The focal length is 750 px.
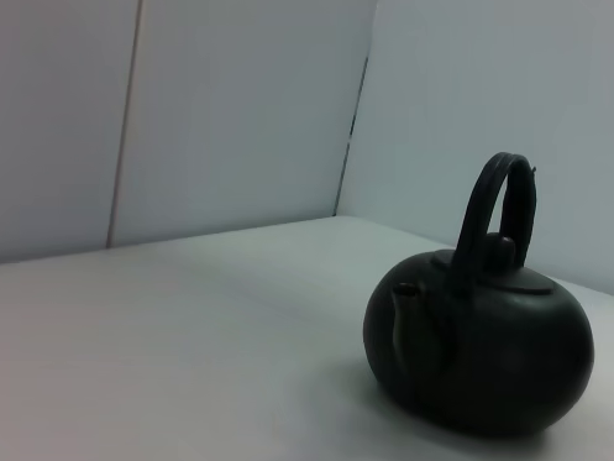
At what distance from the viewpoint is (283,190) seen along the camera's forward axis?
874mm

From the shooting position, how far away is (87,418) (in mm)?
369

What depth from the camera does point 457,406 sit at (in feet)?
1.307

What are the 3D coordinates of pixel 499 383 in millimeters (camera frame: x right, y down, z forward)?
(100, 80, 388)

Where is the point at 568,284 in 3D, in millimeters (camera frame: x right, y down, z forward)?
(298, 62, 851)

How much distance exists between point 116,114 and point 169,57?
7.4cm

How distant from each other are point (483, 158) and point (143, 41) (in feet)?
1.462

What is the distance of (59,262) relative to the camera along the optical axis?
594 mm

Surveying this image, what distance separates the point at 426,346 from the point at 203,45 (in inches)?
16.19

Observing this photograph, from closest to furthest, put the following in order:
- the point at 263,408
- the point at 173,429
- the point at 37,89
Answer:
the point at 173,429
the point at 263,408
the point at 37,89

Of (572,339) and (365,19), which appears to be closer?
(572,339)

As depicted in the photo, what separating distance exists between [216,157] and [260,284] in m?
0.177

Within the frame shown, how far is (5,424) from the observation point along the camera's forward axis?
1.152 ft

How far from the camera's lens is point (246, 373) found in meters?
0.452

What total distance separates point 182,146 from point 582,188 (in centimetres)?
45.3

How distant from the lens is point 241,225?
2.695ft

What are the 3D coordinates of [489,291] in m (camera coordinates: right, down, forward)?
(0.098, 0.033, 0.402)

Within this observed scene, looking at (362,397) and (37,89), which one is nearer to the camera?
(362,397)

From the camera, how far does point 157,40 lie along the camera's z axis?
25.22 inches

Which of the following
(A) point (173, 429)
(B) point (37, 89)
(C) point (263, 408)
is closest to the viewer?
(A) point (173, 429)

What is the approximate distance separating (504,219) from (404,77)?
0.505 metres

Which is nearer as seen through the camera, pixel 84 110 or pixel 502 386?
pixel 502 386

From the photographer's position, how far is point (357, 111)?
3.194 ft
